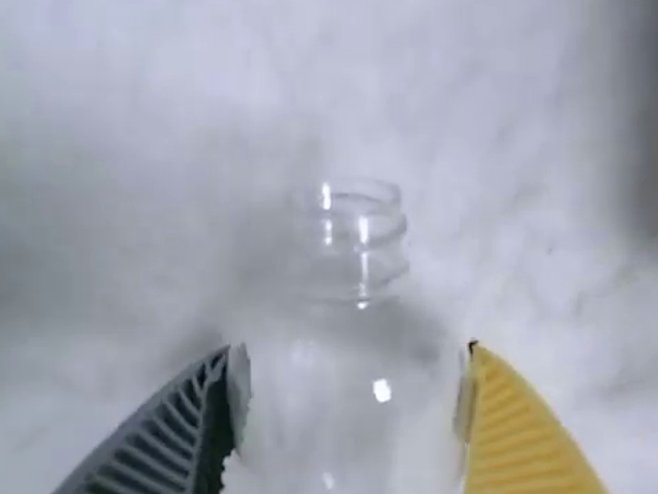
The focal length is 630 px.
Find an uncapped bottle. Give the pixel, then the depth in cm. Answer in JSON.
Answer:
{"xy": [360, 236], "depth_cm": 11.6}

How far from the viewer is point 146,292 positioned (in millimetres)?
119

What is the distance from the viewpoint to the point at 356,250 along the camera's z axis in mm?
116

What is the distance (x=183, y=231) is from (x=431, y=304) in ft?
0.161

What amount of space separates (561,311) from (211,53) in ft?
0.270

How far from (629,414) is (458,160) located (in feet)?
0.238

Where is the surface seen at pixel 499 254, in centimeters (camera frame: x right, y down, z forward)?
(3.2, 0.1, 12.0)

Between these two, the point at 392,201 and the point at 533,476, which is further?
the point at 392,201

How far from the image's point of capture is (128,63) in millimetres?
102

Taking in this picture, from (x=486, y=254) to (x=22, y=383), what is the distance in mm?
96

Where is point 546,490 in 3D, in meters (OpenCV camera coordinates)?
(0.031, 0.034, 0.088)

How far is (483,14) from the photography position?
102 mm

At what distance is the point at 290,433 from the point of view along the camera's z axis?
0.427 ft

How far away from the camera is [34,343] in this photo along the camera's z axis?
0.402 ft

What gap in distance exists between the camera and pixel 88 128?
0.106 metres

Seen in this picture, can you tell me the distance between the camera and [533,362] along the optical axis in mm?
131

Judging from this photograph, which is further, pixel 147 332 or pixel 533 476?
pixel 147 332

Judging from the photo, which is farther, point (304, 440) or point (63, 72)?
point (304, 440)
